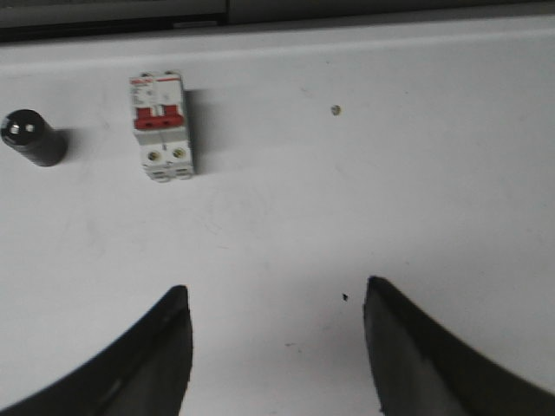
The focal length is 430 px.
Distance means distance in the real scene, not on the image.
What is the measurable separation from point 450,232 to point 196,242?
0.711 ft

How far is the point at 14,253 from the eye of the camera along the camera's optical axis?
1.072 feet

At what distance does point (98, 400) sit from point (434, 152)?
0.37 meters

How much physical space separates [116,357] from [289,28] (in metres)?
0.38

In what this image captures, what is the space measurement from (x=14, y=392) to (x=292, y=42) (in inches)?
14.18

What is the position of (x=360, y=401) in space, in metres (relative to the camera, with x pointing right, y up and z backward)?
(0.065, -0.155, -0.327)

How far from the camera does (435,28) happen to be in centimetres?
42.4

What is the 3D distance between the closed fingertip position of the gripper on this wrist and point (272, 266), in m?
0.23

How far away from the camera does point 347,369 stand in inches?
13.07

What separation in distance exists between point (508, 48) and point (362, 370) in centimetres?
34.1

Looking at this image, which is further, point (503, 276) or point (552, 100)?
point (552, 100)

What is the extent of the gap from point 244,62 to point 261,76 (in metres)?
0.02

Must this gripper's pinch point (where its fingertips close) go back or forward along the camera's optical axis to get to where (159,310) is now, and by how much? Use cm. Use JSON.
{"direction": "back", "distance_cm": 2.1}

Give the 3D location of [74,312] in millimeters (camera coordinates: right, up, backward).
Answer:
(-149, -85, -321)

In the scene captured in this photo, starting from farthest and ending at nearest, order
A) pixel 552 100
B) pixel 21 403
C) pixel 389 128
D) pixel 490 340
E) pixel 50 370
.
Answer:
pixel 552 100 > pixel 389 128 > pixel 490 340 > pixel 50 370 > pixel 21 403

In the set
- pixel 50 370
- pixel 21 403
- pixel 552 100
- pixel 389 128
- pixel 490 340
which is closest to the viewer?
pixel 21 403

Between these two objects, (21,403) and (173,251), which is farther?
(173,251)

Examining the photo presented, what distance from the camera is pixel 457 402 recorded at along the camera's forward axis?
0.06 m

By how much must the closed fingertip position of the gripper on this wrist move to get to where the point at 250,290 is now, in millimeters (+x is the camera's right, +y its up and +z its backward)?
(-22, -42, -223)

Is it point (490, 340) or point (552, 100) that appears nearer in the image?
point (490, 340)

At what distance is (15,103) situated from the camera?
355 mm

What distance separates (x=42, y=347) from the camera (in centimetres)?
31.3

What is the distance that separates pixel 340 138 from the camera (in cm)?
38.2

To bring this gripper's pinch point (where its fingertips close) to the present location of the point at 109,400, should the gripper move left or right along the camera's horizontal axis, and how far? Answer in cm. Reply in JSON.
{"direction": "left", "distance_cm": 2.8}

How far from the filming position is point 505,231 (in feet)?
1.24

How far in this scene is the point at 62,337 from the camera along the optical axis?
316 millimetres

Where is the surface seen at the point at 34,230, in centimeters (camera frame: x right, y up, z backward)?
(-18.5, -2.5, -33.2)
